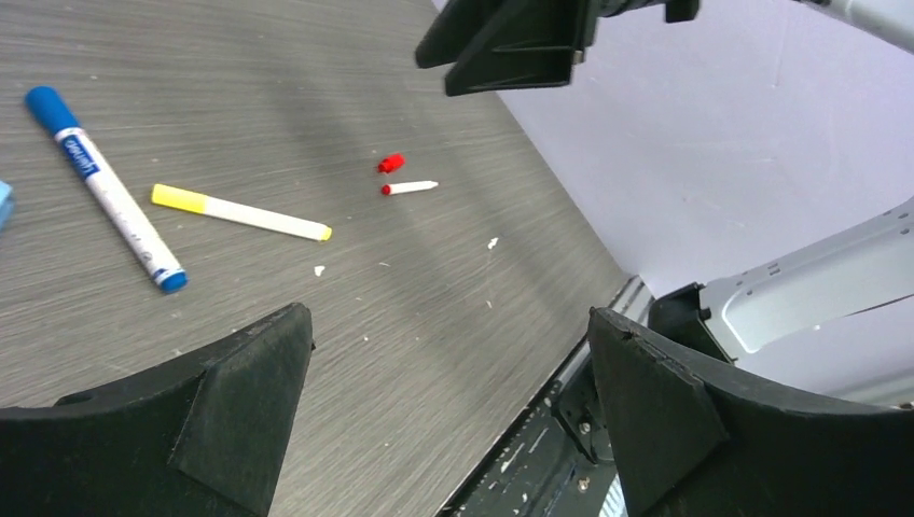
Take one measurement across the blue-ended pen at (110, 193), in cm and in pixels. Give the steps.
Real span: about 14.4 cm
Endpoints: (34, 89), (179, 288)
Span in pixels = sqrt((179 - 34)^2 + (288 - 89)^2) = 246 px
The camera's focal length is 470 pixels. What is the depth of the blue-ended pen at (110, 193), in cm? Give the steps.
Depth = focal length * real span / span in pixels = 470 * 14.4 / 246 = 27.5 cm
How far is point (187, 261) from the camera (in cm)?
29.0
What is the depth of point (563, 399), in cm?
45.9
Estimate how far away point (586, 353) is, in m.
0.538
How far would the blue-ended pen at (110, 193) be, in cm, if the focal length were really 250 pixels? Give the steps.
Depth = focal length * real span / span in pixels = 250 * 14.4 / 246 = 14.6 cm
